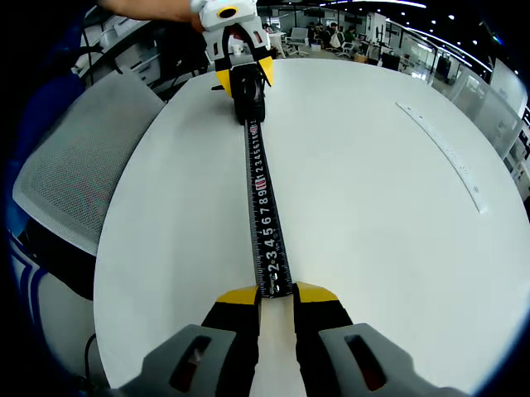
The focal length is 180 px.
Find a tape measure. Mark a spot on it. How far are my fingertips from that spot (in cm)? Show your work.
Where the fingertips would meet: pixel (277, 282), depth ~ 12.5 cm
Tape measure: pixel (271, 265), depth ~ 11.9 cm
Forward = object depth - fingertip depth = 11.9 - 12.5 = -0.6 cm
Right of the fingertips ~ -0.5 cm
Down from the fingertips ~ -1.8 cm
Straight-line distance = sqrt(forward**2 + right**2 + down**2) = sqrt((-0.6)**2 + (-0.5)**2 + (-1.8)**2) = 2.0 cm
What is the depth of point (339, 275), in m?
0.13
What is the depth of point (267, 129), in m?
0.23
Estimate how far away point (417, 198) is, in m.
0.16
